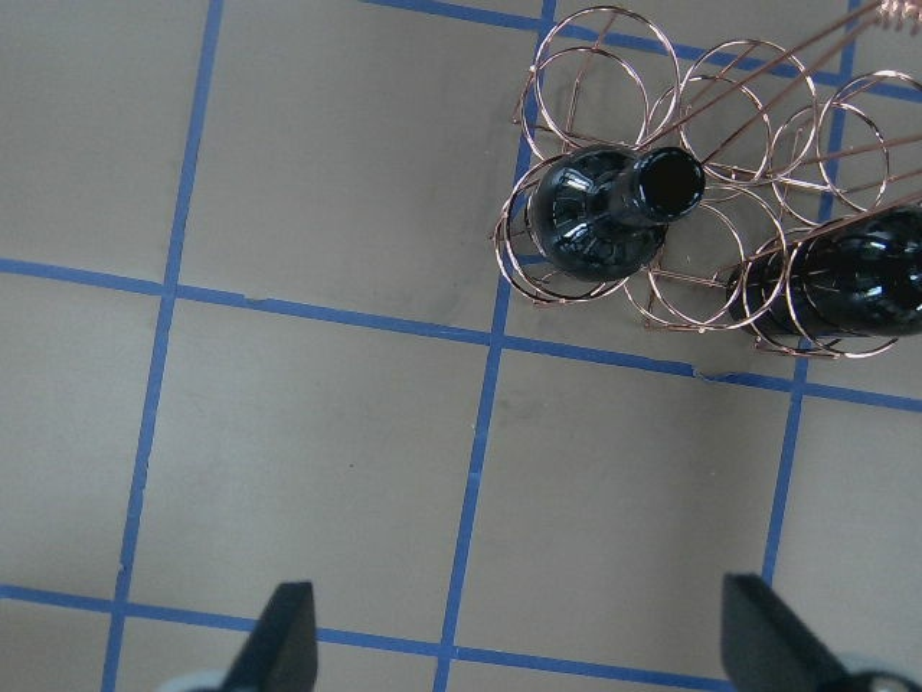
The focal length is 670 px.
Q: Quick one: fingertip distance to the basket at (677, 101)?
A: 409 mm.
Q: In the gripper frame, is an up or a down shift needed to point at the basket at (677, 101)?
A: Up.
